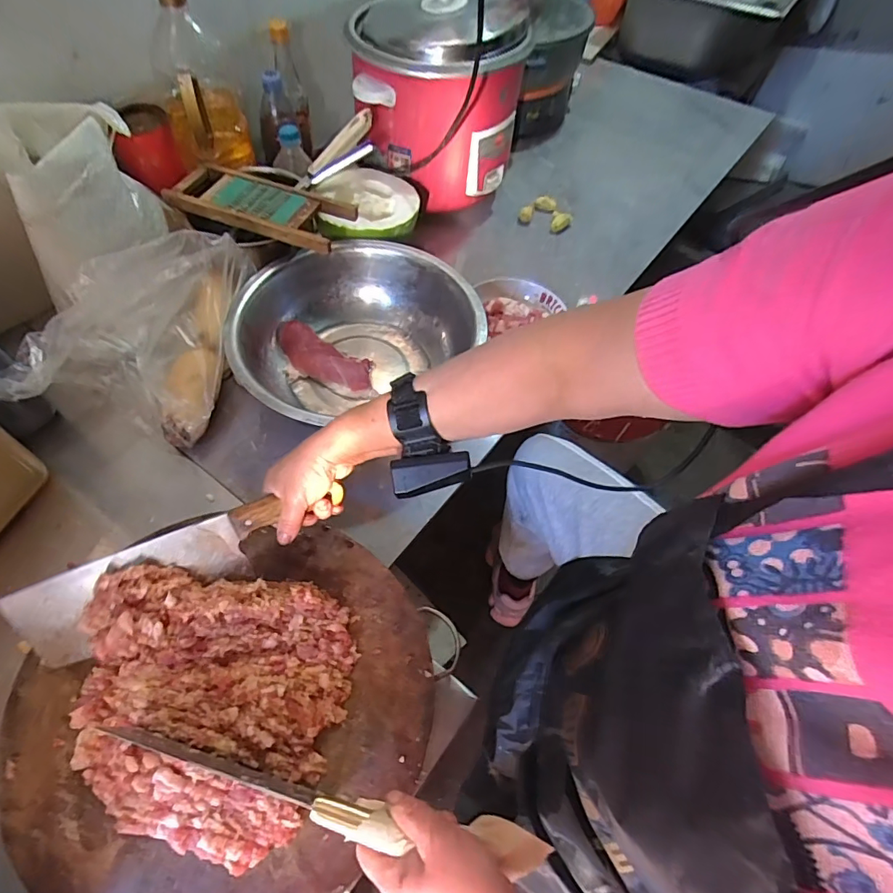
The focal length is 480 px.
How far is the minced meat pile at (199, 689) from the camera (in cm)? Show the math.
Edge pixels: (232, 580), (234, 876)
True span ≈ 26.4 cm
Apparent span = √((234 - 232)² + (876 - 580)²) = 296 px
Distance = focal length × true span / apparent span = 480 × 26.4 / 296 = 42.8 cm
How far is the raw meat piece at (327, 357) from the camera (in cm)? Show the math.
Edge pixels: (277, 335), (372, 390)
True span ≈ 16.8 cm
Apparent span = √((372 - 277)² + (390 - 335)²) = 110 px
Distance = focal length × true span / apparent span = 480 × 16.8 / 110 = 73.3 cm
